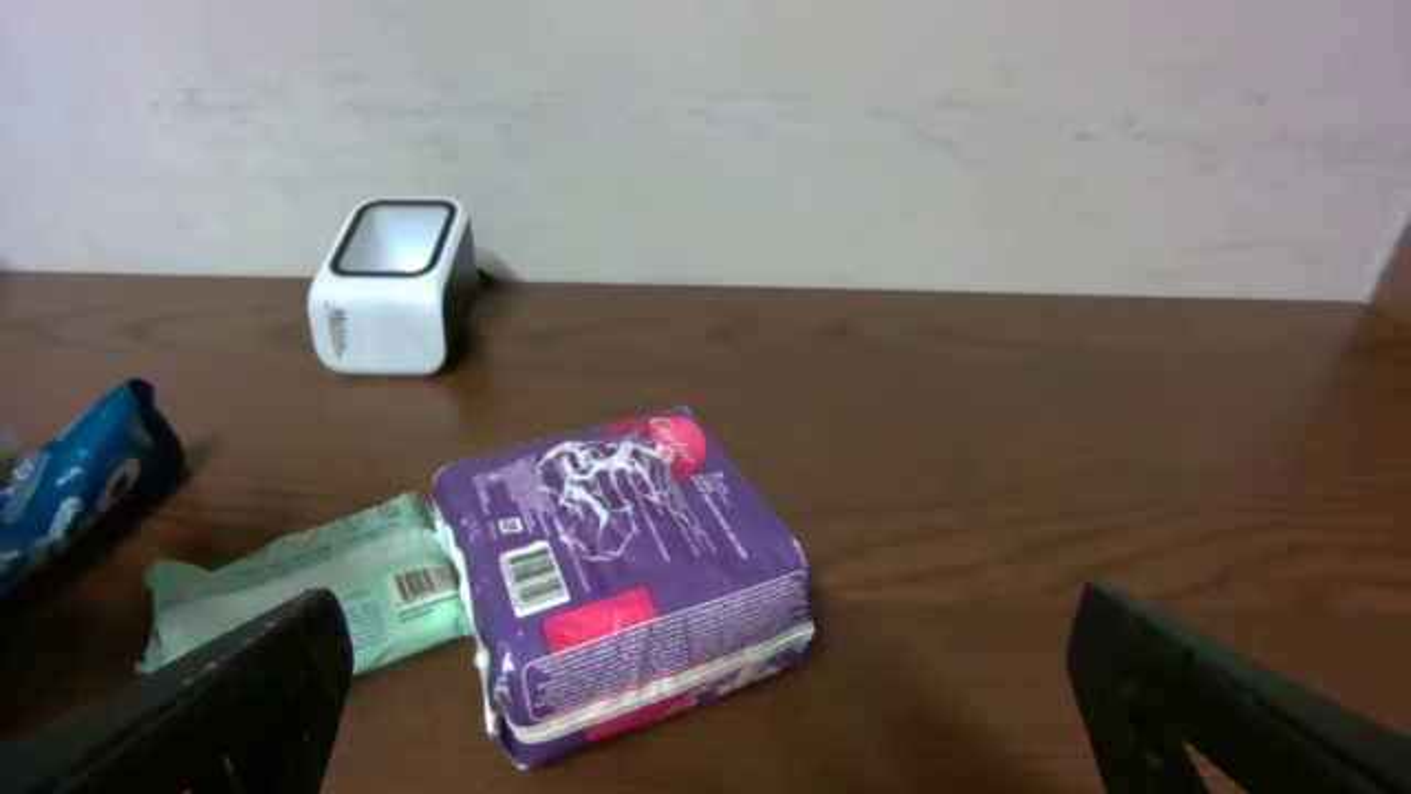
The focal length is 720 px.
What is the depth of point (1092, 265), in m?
0.580
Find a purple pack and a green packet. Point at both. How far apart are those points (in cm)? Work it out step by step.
Purple pack: pixel (633, 574), depth: about 24.0 cm
Green packet: pixel (375, 554), depth: about 28.5 cm
Difference across the image: about 10.8 cm
Depth difference = 28.5 - 24.0 = 4.5 cm
Total distance = sqrt(difference across the image^2 + depth difference^2) = sqrt(10.8^2 + 4.5^2) = 11.7 cm
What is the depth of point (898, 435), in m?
0.418
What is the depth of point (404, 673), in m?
0.280
